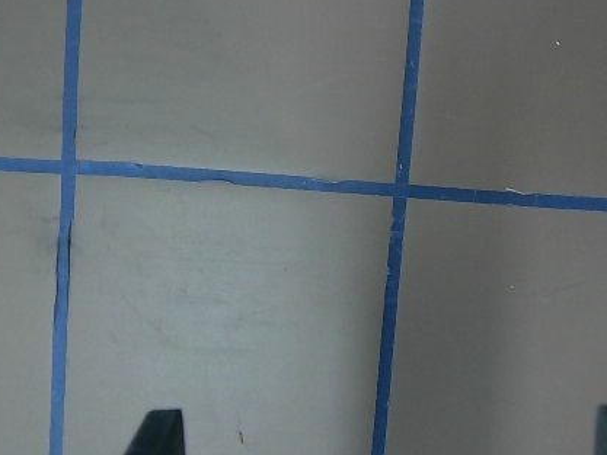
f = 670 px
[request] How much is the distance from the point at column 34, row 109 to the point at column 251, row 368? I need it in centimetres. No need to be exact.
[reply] approx. 25 cm
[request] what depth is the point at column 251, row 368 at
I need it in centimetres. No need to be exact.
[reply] approx. 51 cm
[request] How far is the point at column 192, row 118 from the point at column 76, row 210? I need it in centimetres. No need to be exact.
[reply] approx. 11 cm
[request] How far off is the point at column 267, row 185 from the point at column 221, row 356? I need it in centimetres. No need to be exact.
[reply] approx. 13 cm
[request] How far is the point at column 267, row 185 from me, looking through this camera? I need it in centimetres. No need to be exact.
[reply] approx. 49 cm
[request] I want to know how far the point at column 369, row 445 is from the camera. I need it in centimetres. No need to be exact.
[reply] approx. 52 cm
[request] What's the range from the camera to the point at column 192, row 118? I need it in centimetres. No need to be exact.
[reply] approx. 48 cm
